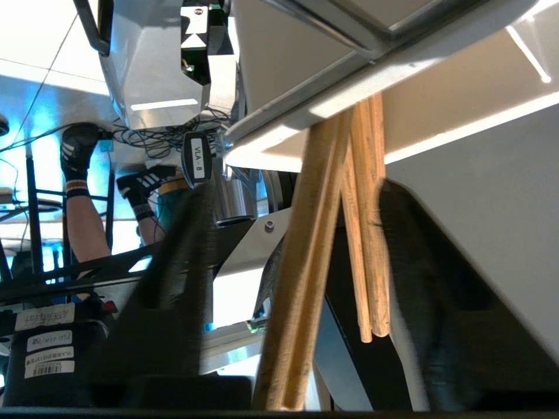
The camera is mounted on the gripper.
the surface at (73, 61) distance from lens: 89 centimetres
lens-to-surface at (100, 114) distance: 112 centimetres
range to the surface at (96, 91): 101 centimetres
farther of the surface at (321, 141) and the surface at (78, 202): The surface at (78, 202)
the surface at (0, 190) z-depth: 141 centimetres
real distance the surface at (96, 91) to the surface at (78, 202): 41 centimetres
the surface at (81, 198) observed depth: 124 centimetres
